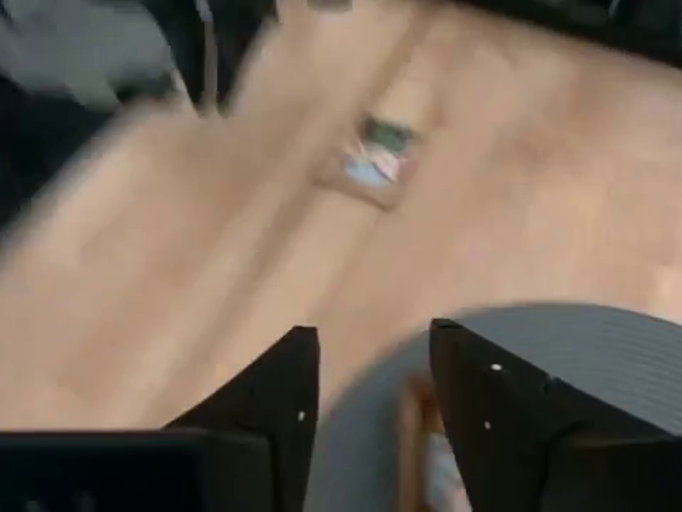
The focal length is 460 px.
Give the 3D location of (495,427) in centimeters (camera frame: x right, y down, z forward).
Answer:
(2.5, 2.8, 7.6)

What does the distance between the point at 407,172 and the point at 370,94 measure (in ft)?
0.280

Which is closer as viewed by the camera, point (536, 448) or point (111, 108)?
point (536, 448)

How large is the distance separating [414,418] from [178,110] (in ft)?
0.979

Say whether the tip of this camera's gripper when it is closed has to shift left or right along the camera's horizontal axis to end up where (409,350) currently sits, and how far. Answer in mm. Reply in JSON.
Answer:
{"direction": "right", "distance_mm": 32}

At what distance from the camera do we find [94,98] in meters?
0.383

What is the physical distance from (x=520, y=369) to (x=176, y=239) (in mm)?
283

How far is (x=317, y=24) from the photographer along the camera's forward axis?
0.431 metres

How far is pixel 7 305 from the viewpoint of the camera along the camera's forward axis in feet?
0.977

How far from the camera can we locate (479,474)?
8.2 cm

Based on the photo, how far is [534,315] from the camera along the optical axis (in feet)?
0.962

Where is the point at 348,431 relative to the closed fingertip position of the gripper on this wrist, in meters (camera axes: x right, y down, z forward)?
(-0.005, 0.079, 0.151)

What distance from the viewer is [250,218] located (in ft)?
1.084

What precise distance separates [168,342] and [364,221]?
0.498 feet

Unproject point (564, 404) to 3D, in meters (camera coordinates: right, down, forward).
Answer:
(0.032, 0.022, 0.068)

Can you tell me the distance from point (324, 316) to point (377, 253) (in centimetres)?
5.7

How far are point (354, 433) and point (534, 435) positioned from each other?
0.688 feet

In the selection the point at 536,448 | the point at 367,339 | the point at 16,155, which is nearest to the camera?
the point at 536,448

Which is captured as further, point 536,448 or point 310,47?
point 310,47

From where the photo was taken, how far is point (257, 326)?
0.291 meters

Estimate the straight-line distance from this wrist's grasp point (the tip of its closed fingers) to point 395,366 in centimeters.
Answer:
17.6

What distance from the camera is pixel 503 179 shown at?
0.346 meters

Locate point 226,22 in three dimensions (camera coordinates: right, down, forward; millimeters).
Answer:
(-70, -143, 284)

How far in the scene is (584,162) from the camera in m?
0.354

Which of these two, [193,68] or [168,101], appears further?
[168,101]

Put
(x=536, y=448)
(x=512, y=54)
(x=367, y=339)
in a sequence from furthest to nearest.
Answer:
(x=512, y=54)
(x=367, y=339)
(x=536, y=448)

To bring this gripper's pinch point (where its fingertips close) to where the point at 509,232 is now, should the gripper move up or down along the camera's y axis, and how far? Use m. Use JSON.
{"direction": "up", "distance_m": 0.036}
